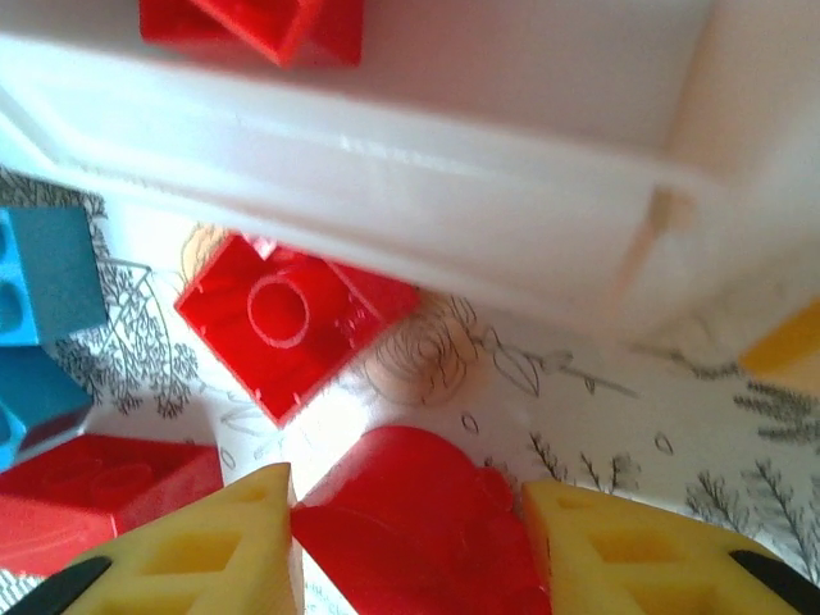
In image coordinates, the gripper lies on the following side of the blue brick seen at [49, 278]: right.
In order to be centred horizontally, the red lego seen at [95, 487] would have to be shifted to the right.
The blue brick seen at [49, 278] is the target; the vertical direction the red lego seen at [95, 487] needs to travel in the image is up.
